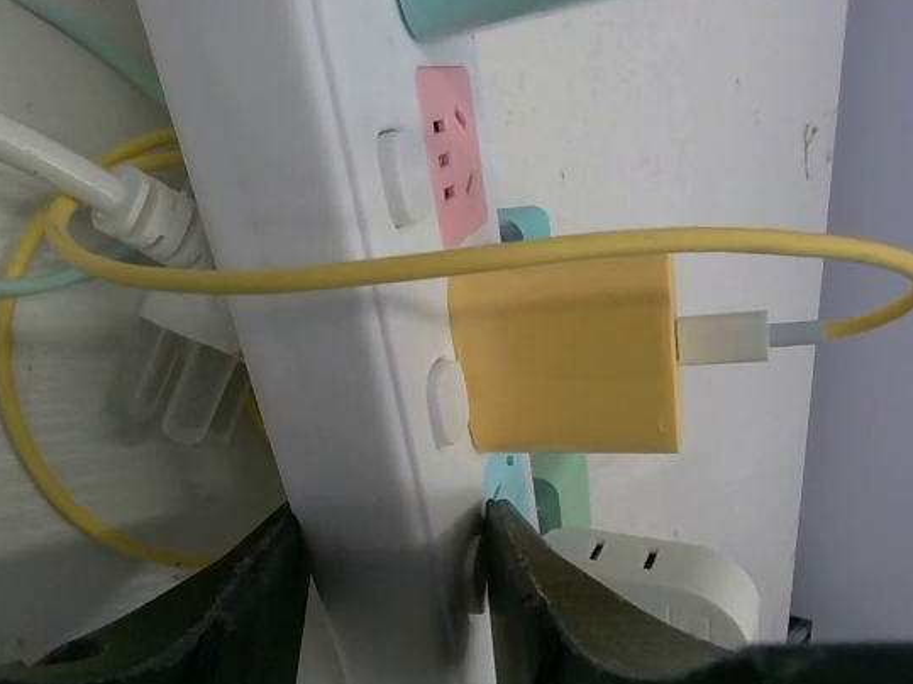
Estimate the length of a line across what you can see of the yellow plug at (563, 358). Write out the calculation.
True span ~ 4.1 cm
Endpoints: (460, 364), (677, 352)
Span in the image = sqrt((677 - 460)**2 + (364 - 352)**2) = 217 px
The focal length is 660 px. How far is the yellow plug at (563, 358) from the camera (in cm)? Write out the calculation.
Distance from the camera = focal length * true span / span in the image = 660 * 4.1 / 217 = 12.5 cm
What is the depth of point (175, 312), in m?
0.13
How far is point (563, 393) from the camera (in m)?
0.13
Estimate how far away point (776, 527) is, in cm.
55.8
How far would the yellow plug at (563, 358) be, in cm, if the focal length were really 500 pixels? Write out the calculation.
Distance from the camera = focal length * true span / span in the image = 500 * 4.1 / 217 = 9.4 cm
